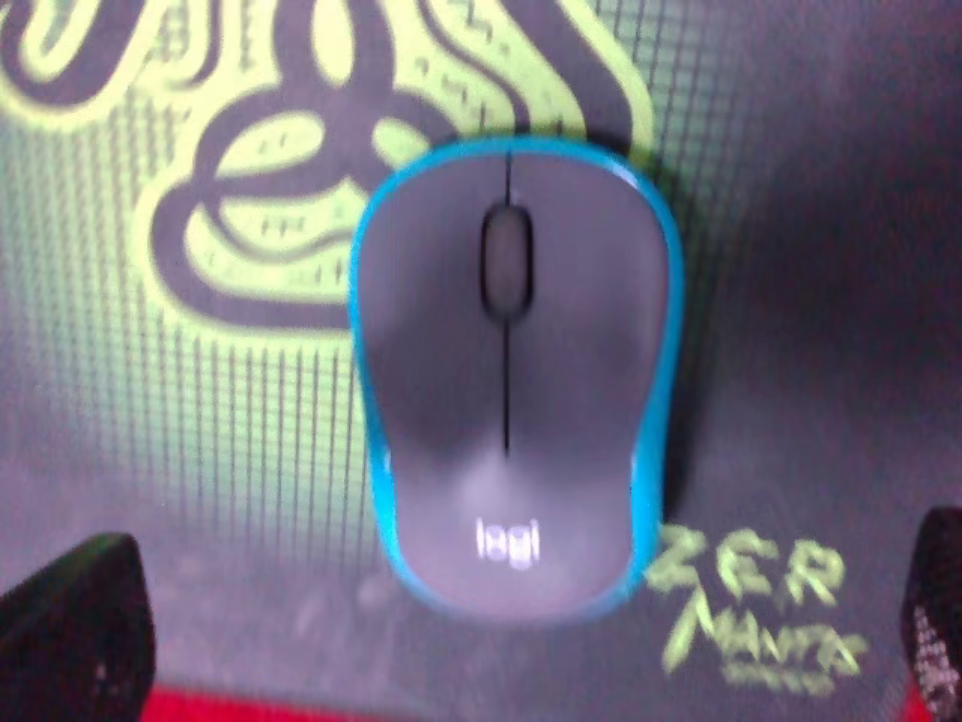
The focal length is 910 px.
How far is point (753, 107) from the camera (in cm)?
16.1
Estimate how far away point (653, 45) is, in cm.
15.8
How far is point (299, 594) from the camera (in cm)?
21.1
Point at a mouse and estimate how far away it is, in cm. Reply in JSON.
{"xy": [516, 274], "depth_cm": 14.7}
